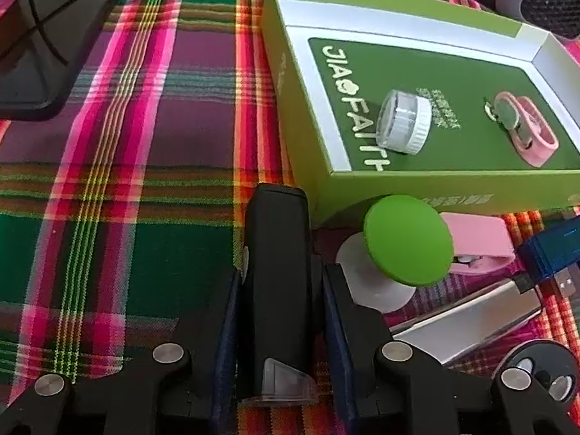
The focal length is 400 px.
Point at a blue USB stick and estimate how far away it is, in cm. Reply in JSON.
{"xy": [556, 249], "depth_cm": 14.7}
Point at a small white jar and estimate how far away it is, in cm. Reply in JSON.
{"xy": [402, 123], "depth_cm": 16.3}
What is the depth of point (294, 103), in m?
0.156
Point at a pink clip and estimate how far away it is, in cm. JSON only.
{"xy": [531, 131], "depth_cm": 18.9}
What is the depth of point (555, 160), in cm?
20.5
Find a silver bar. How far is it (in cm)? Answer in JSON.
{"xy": [467, 316], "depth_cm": 12.7}
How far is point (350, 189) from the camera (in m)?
0.129
